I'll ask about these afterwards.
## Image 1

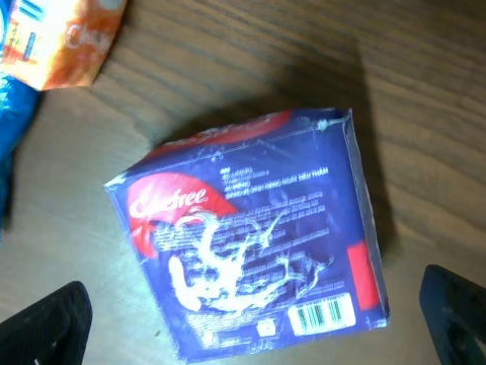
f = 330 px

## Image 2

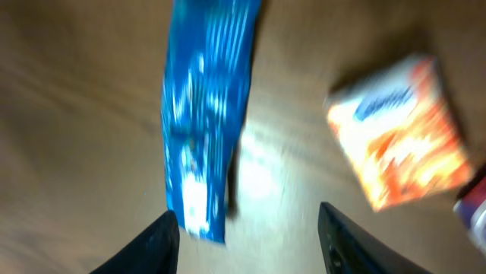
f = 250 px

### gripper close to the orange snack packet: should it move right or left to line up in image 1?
left

